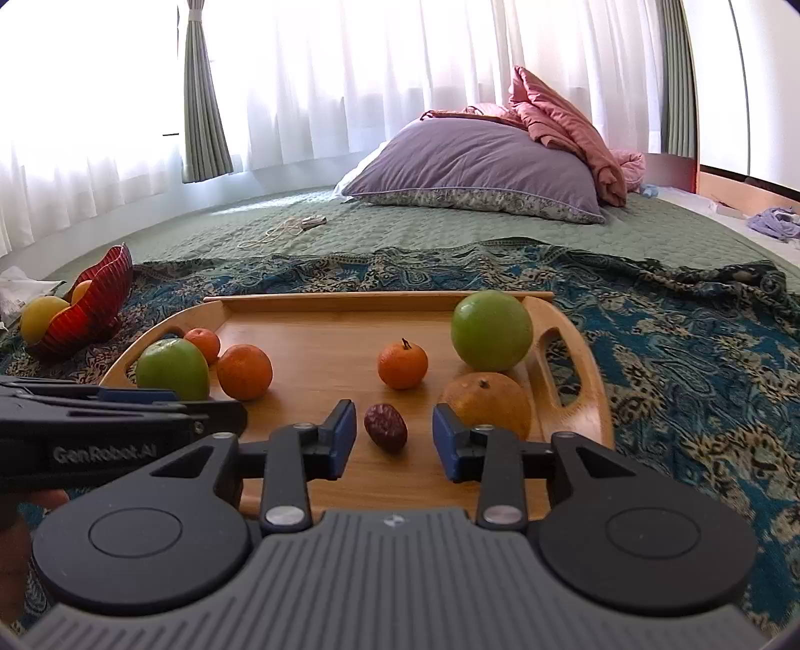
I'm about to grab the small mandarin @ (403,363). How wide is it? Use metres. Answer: About 0.034 metres
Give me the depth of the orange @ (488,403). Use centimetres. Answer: About 16.9 centimetres
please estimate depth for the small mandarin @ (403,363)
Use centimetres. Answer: About 23.8 centimetres
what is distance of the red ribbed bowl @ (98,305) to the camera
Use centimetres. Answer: About 33.6 centimetres
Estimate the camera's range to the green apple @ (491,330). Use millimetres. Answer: About 235 millimetres
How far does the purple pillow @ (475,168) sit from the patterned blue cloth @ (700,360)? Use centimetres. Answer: About 69.0 centimetres
